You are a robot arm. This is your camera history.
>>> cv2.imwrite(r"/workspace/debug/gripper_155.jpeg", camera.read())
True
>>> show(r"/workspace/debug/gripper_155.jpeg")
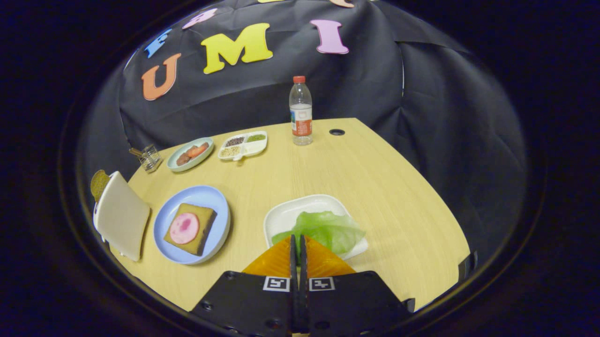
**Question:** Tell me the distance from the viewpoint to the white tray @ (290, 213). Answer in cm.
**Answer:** In camera coordinates, the white tray @ (290, 213) has a depth of 26.1 centimetres.

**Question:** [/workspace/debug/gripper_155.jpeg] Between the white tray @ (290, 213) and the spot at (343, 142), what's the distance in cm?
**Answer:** In the real scene, the white tray @ (290, 213) and the spot at (343, 142) are separated by 31.6 centimetres, point to point.

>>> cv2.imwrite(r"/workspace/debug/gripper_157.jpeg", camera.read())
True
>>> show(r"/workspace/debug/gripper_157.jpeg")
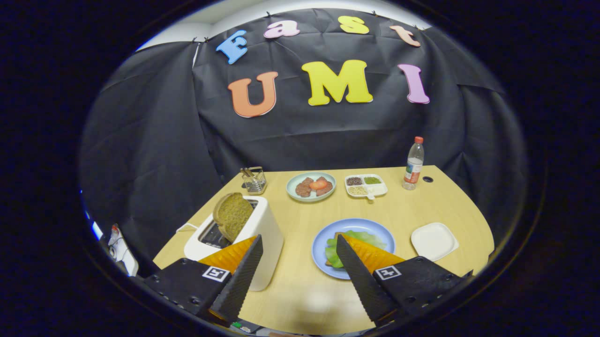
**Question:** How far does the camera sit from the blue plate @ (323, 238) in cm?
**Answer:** The camera is separated from the blue plate @ (323, 238) by 35.6 centimetres.

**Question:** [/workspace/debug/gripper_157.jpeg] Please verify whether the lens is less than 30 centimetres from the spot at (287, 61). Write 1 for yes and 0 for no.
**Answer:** 0

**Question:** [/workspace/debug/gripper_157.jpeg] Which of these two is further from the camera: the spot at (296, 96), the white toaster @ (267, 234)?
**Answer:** Of the spot at (296, 96) and the white toaster @ (267, 234), the more distant from the viewpoint is the spot at (296, 96).

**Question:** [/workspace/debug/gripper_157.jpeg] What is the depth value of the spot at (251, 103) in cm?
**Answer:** The depth at the spot at (251, 103) is 76.5 centimetres.

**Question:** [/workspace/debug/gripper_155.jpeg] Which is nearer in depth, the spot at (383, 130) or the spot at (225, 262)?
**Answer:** In the comparison between the spot at (383, 130) and the spot at (225, 262), the closer to the camera is the spot at (225, 262).

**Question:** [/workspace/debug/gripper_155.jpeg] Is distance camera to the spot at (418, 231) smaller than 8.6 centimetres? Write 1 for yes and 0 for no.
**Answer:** 0

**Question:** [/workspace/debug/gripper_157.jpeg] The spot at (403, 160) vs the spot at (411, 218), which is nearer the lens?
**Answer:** Looking at the spot at (403, 160) and the spot at (411, 218), the camera sits closer to the spot at (411, 218).

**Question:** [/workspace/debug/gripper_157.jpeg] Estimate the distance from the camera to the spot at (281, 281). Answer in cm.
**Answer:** Along the camera's viewing axis, the spot at (281, 281) is 24.4 centimetres out.

